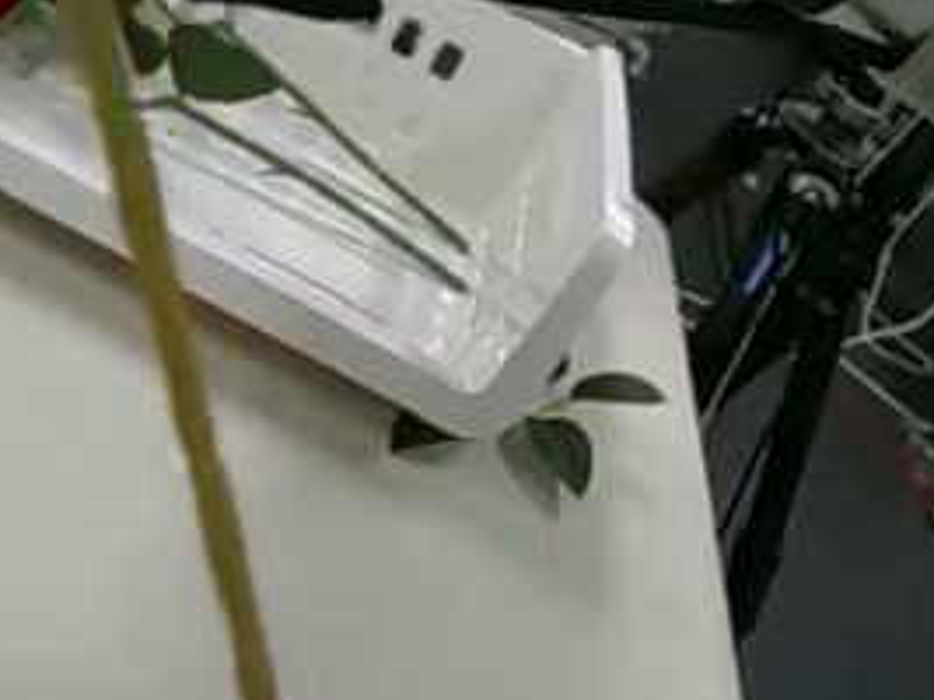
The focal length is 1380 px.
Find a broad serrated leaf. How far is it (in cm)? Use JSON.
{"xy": [197, 61], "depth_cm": 61.8}
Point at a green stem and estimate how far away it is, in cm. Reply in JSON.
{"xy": [288, 169], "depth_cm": 68.9}
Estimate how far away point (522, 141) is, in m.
0.742
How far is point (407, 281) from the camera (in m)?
0.668
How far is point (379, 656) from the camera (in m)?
0.466
